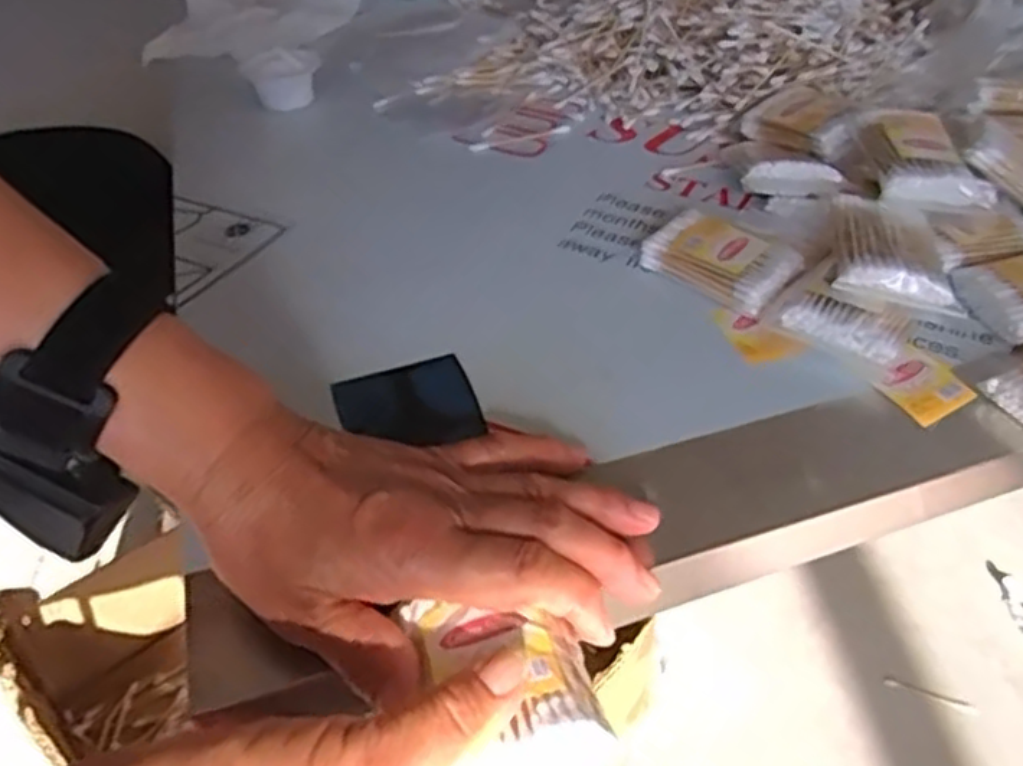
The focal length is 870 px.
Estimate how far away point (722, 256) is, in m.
0.47
